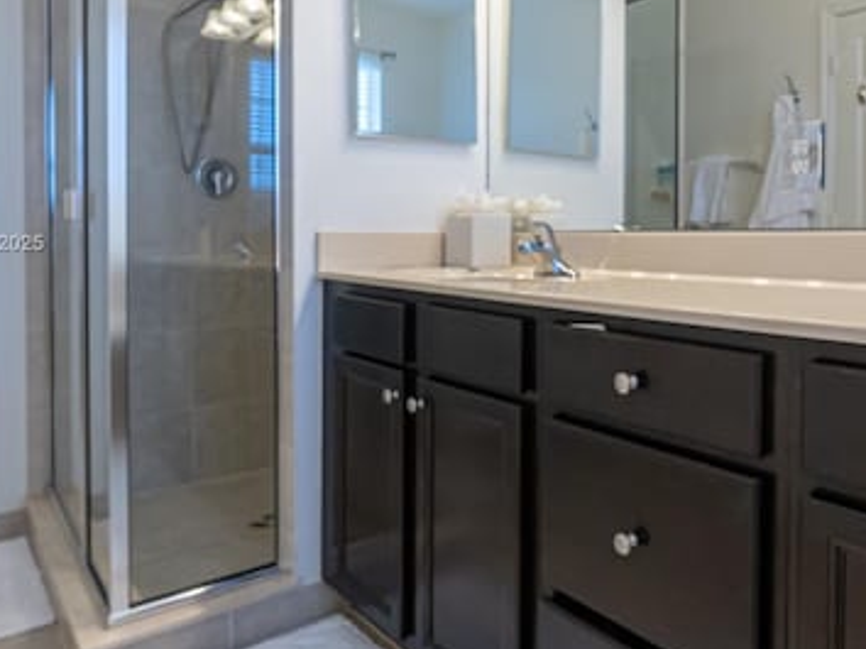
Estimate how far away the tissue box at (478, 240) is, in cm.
187.9
